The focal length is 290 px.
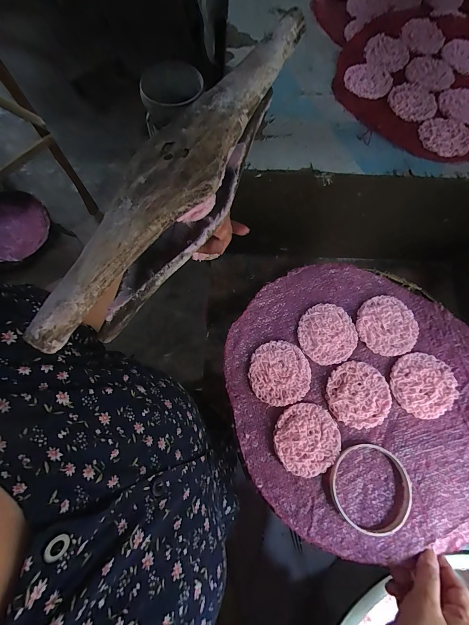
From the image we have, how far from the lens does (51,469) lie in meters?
0.183

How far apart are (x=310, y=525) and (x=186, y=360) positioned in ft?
3.345

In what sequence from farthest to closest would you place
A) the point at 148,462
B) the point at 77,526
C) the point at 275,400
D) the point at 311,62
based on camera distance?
the point at 311,62 → the point at 275,400 → the point at 148,462 → the point at 77,526

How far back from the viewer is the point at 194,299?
134.7 centimetres

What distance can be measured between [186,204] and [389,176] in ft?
1.253

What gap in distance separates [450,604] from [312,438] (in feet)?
0.612

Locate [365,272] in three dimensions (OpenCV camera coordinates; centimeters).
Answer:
(18.7, -5.6, 40.9)

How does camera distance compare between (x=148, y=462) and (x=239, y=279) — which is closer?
(x=148, y=462)

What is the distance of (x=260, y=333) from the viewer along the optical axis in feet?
1.251

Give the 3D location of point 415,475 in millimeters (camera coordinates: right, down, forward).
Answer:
(212, 191, 331)

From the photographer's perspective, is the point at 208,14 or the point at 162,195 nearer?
the point at 162,195

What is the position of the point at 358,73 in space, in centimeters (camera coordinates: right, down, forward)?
(21.4, -41.3, 50.4)

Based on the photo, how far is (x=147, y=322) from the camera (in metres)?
1.418

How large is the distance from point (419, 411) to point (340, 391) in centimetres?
9.8

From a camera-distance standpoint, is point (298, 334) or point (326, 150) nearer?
point (298, 334)

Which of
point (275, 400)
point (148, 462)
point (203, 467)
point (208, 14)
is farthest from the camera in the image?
point (208, 14)

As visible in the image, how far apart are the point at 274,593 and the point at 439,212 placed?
2.270 feet

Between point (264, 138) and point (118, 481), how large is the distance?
0.495 metres

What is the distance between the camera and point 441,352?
0.379 metres

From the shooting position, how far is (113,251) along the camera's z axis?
0.188 metres

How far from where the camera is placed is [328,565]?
1.531 feet

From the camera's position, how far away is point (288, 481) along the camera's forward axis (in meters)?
0.326

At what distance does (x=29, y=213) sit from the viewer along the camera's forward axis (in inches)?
57.24
